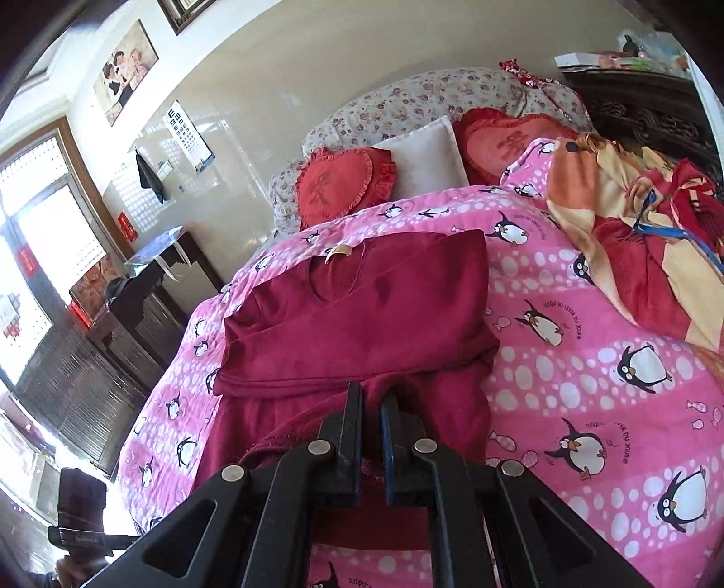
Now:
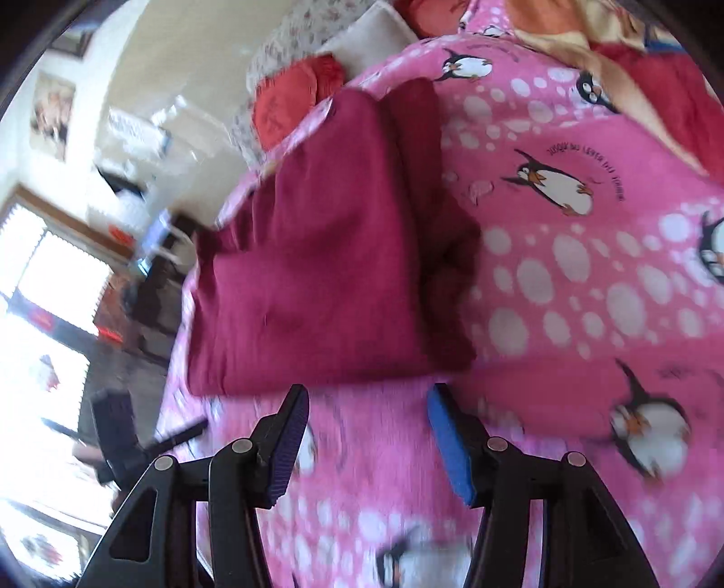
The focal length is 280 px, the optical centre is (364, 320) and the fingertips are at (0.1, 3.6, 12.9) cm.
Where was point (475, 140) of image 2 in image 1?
[502, 288]
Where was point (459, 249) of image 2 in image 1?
[486, 354]
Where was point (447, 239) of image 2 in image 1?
[481, 348]
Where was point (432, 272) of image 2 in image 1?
[470, 364]
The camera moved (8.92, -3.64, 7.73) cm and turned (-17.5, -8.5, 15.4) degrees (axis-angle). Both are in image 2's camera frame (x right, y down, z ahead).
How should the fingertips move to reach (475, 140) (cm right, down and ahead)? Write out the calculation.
Match in image 1: (502, 288)
Lens distortion: large, but it mostly cancels out here
Corrected for the turn = (502, 288) rotated by (17.5, 8.5, -15.4) degrees = (549, 137)
Shift in x = 549 − 475 = 74 px
Pixels from centre = 549 − 364 = 185 px
Depth = (focal length × move right − pixels from centre × move ahead) / shift = (280 × 8.92 − 185 × 7.73) / 74 = (2497.6 − 1430.05) / 74 = 1067.55 / 74 = 14.4 cm
Right of the camera ≈ 7.2 cm
Down from the camera ≈ -11.7 cm
Offset = (right, down, depth) − fingertips = (7.2, -11.7, 14.4) − (0.1, 3.6, 12.9) = (7.1, -15.3, 1.5) cm
Between the fingers? no
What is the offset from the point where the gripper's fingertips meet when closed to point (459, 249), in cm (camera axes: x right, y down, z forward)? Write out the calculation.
Match in image 1: (486, 354)
Lens distortion: too large to triangulate
Depth ≈ 12.5 cm
Right of the camera ≈ 4.5 cm
Down from the camera ≈ -3.4 cm
Offset = (right, down, depth) − fingertips = (4.5, -3.4, 12.5) − (0.1, 3.6, 12.9) = (4.4, -7.0, -0.4) cm
Between the fingers? no
